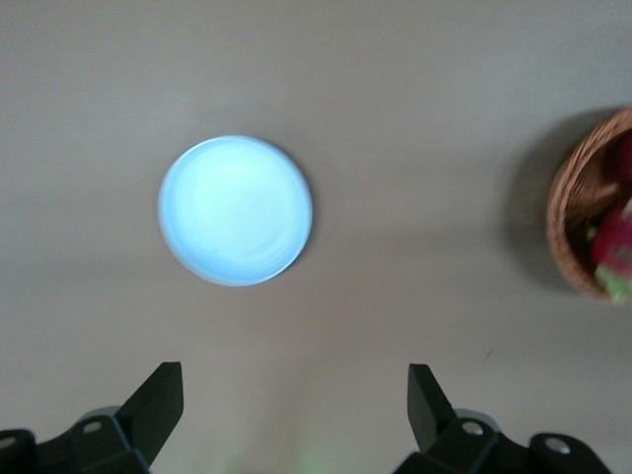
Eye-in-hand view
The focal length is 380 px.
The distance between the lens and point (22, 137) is 51.2 centimetres.
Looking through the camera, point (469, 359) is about 57.4 centimetres away.
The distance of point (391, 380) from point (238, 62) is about 50.1 centimetres.
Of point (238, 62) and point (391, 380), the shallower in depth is point (238, 62).
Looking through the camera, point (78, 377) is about 61.3 centimetres away.
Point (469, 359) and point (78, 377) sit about 61.8 centimetres from each other.
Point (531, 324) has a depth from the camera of 55.5 centimetres.
